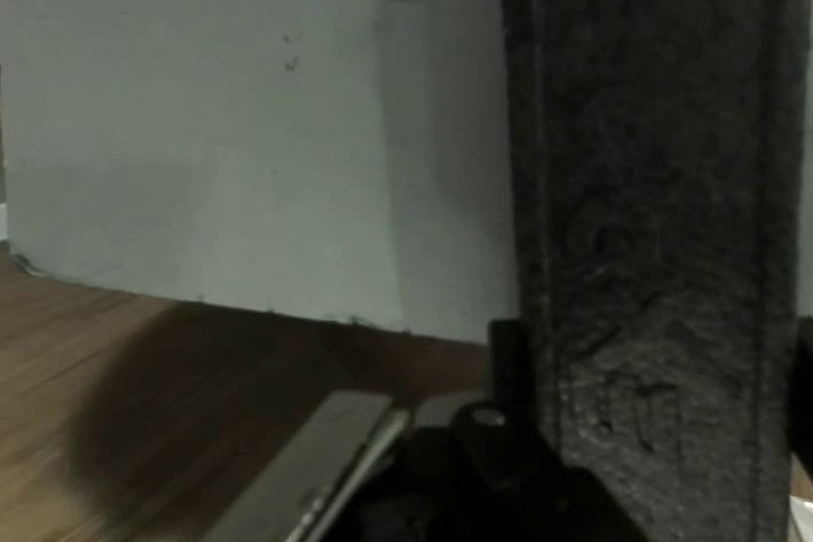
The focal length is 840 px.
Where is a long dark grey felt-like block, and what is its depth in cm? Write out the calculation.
Pixel: (653, 7)
Opposite edges: (517, 238), (797, 232)
Apparent size = sqrt((797 - 517)^2 + (238 - 232)^2) = 280 px
True size ≈ 5.0 cm
Distance = focal length * true size / apparent size = 840 * 5.0 / 280 = 15.0 cm
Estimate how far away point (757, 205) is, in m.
0.147
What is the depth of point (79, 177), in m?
0.192
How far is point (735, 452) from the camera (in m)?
0.158
